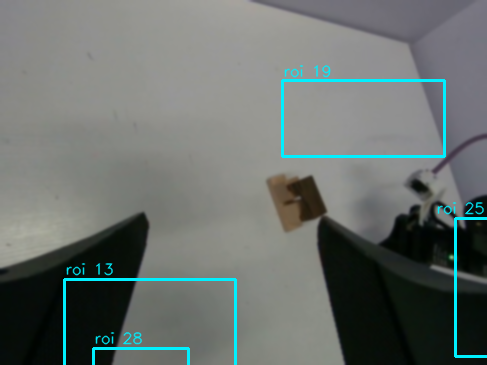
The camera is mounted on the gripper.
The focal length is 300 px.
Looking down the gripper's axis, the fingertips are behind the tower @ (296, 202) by 18 centimetres.
